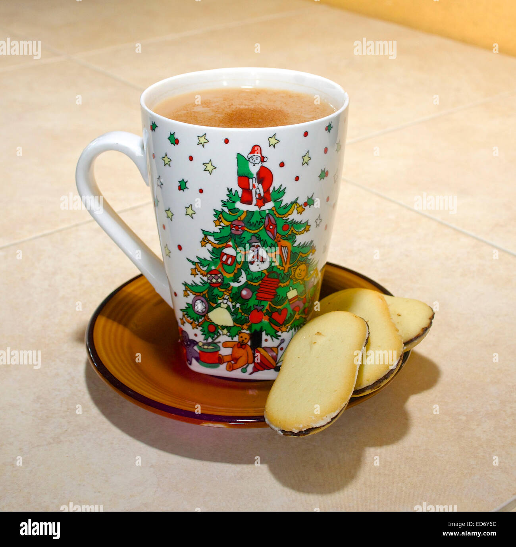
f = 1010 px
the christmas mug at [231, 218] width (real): 0.110m.
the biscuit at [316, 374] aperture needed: 0.034m.
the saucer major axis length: 0.153m.
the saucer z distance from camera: 0.496m.
